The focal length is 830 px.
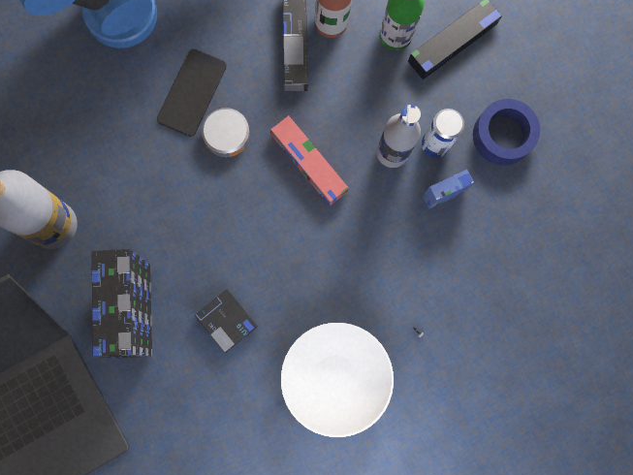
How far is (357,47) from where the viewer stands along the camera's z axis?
155.1 centimetres

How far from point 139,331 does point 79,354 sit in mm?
174

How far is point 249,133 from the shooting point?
1.52m

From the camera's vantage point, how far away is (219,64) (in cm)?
152.8

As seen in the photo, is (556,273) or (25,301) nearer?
(25,301)

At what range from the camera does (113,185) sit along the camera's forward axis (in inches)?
58.82

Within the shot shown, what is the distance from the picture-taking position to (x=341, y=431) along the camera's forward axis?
139.2cm

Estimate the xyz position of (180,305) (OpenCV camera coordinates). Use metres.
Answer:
(-0.240, 0.121, 1.464)

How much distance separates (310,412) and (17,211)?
582mm

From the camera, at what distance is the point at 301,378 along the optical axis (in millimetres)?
1440

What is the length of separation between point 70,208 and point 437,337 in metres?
0.69

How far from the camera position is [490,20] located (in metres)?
1.53

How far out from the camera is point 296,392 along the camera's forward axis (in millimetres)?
1423

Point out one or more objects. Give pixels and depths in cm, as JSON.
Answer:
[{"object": "box", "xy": [295, 40], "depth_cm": 151.0}, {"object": "bottle", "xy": [27, 209], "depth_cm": 123.6}]

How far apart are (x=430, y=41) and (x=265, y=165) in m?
0.38

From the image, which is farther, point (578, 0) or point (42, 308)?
point (578, 0)

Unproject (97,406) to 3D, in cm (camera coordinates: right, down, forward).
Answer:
(-37.5, 29.0, 142.1)
